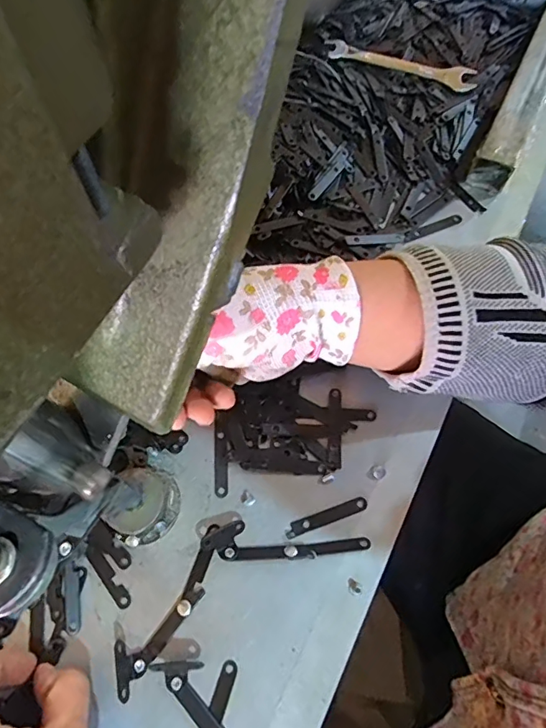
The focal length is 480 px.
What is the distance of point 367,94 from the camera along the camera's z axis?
1.465ft

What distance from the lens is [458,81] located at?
44.4 cm

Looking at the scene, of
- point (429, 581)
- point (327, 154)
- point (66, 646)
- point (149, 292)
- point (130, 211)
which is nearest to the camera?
point (130, 211)

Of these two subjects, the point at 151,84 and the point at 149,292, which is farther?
the point at 149,292

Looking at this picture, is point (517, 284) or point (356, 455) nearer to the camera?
point (517, 284)

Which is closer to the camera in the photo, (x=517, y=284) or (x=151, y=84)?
(x=151, y=84)

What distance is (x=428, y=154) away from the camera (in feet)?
1.38

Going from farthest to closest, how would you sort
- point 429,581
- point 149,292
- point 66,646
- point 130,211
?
point 429,581
point 66,646
point 149,292
point 130,211

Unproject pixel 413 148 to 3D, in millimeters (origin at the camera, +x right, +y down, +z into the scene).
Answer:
(122, -190, 425)

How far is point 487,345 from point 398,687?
1.342 ft

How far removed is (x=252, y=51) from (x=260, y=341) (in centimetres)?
15.9

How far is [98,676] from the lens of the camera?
0.27 m

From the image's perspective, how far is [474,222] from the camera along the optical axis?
40.6 centimetres

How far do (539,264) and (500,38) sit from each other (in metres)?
0.32

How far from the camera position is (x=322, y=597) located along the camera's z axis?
29.3 cm

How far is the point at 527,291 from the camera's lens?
283 millimetres

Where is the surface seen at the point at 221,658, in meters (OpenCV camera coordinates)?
(-0.030, 0.167, 0.280)

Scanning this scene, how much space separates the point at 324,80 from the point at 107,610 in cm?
47.0

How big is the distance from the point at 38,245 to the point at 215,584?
0.876 ft

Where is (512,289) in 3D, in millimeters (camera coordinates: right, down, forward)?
(136, -43, 283)

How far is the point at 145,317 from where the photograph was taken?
14.2cm

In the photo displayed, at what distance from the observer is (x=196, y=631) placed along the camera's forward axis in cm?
28.3

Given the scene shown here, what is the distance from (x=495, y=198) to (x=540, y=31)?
18.4 centimetres
